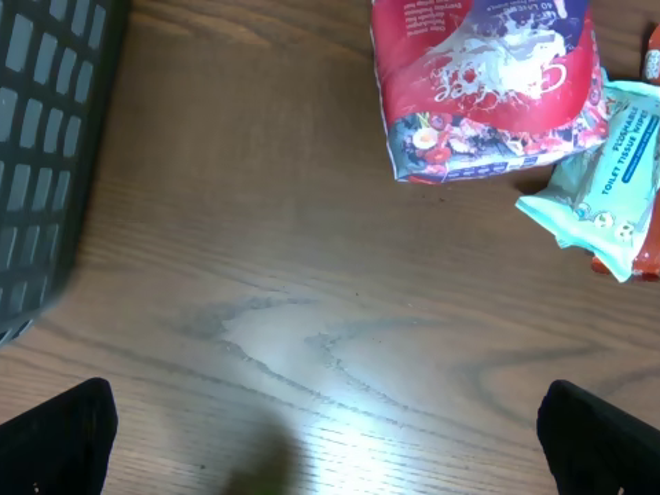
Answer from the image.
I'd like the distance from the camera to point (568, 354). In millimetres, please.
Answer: 334mm
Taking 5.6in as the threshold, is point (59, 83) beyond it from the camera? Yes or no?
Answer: Yes
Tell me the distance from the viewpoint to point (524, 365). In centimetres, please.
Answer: 33.6cm
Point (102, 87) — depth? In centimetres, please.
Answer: 31.5cm
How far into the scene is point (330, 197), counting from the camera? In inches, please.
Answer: 13.2in
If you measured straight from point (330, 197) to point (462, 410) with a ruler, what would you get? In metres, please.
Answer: 0.191m
